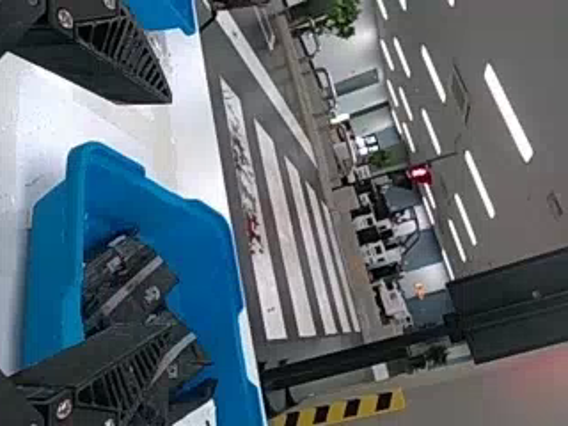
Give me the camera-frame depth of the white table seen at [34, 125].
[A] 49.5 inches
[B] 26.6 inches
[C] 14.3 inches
C
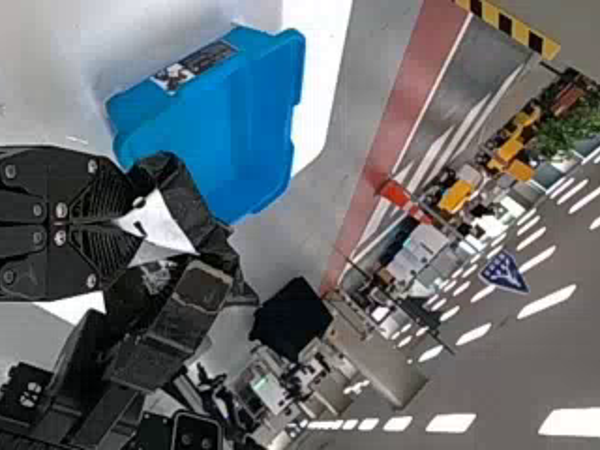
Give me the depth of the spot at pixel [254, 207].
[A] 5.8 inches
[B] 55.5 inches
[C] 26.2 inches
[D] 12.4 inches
C
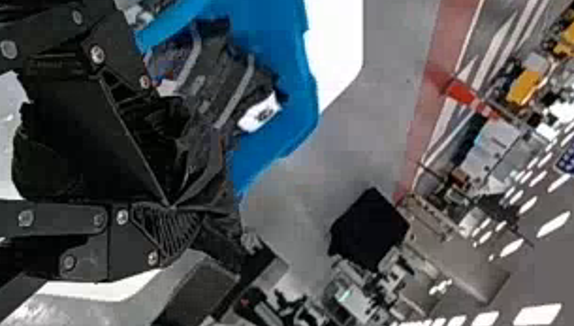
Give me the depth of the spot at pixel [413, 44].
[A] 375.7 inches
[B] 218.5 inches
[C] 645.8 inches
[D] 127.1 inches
D
